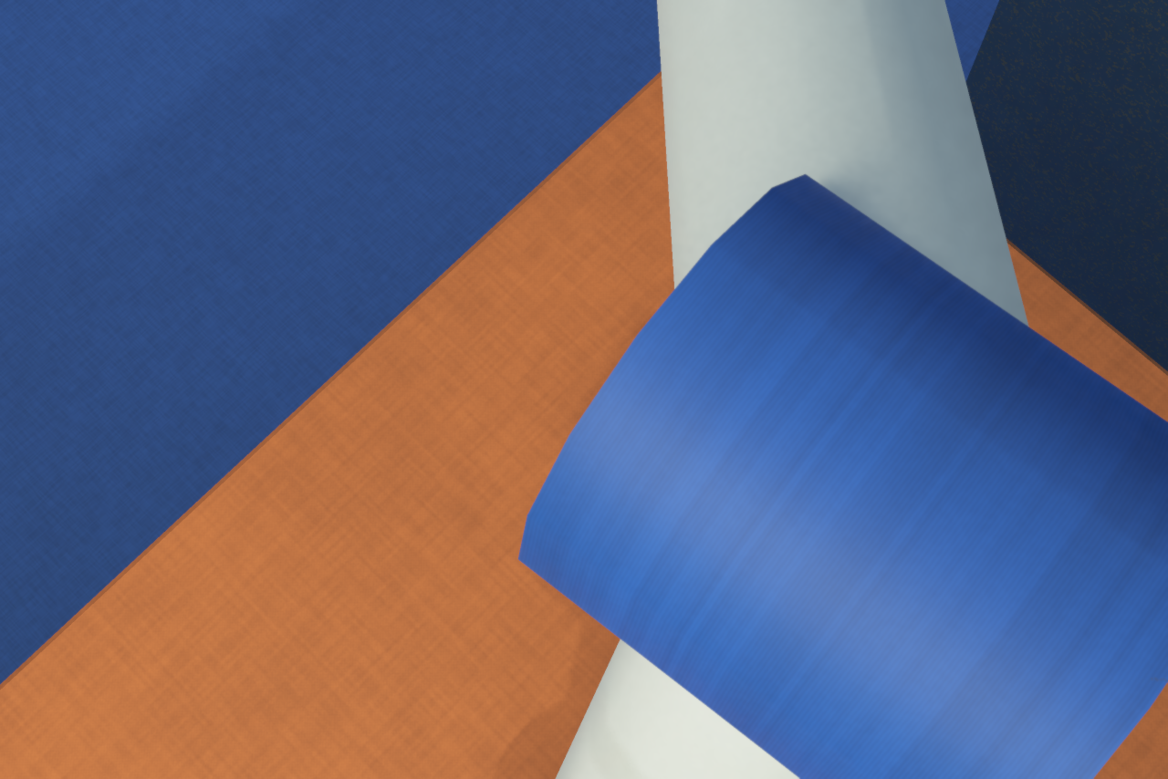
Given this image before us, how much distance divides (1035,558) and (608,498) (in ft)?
0.130

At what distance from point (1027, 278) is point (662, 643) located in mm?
360

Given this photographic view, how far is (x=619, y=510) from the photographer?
15.9cm

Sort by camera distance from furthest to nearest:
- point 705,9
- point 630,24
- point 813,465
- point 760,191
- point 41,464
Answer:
1. point 630,24
2. point 41,464
3. point 705,9
4. point 760,191
5. point 813,465

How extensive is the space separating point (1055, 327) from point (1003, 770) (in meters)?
0.363

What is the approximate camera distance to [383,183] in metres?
1.216

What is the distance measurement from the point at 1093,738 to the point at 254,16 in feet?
3.922

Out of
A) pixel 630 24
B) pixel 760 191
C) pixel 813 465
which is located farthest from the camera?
pixel 630 24

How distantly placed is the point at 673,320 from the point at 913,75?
61 millimetres

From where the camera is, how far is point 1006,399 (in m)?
0.156

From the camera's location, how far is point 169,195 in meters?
1.216

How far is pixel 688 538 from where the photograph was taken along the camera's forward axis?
0.156 metres

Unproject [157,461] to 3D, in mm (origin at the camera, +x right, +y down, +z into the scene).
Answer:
(-296, 50, 1152)

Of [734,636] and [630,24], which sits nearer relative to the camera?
[734,636]

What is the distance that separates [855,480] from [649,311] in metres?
0.348

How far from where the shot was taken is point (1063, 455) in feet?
0.503

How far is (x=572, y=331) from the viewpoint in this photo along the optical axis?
496 mm

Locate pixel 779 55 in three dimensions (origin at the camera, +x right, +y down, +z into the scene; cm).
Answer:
(2.4, -4.0, 20.0)

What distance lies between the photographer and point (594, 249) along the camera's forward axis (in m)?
0.504

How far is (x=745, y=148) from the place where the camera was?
193 mm

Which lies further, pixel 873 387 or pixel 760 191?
pixel 760 191

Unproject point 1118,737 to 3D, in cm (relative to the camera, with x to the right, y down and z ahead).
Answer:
(4.7, 3.0, 14.5)
